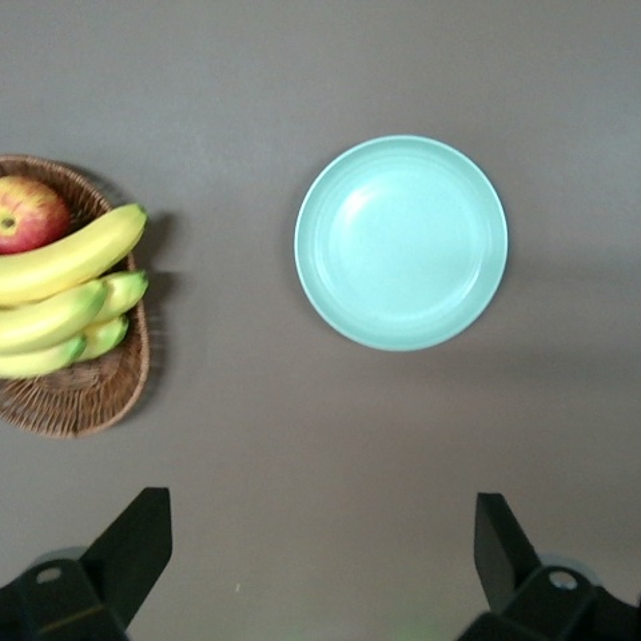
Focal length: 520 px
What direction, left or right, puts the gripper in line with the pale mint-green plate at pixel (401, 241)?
right
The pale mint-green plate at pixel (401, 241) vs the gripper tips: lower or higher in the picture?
higher
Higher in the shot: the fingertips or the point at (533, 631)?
the fingertips
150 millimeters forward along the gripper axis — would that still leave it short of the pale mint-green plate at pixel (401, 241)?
yes
